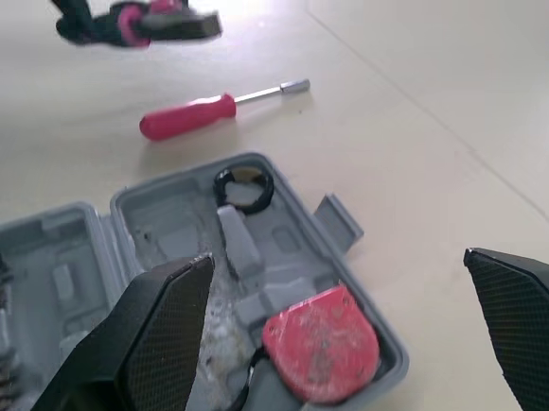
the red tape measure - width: 2.3 inches
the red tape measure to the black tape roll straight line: 5.5 inches
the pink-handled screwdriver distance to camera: 13.1 inches
